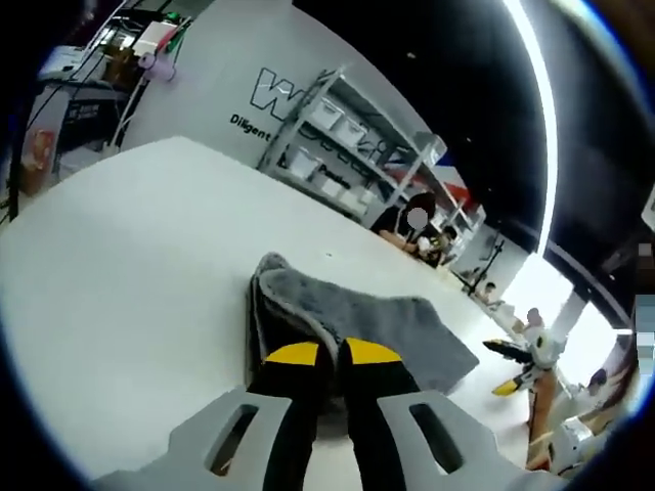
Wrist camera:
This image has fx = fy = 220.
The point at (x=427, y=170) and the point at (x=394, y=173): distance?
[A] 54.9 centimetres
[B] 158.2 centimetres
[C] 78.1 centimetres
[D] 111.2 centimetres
A
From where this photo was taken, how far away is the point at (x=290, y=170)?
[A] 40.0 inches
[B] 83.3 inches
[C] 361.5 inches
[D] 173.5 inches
B
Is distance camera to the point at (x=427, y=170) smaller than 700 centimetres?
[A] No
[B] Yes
B
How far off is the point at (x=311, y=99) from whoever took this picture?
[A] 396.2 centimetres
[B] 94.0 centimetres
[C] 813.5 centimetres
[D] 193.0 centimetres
D
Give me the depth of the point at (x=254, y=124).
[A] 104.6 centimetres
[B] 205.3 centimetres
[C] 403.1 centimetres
B
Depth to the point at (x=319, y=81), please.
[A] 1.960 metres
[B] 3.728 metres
A
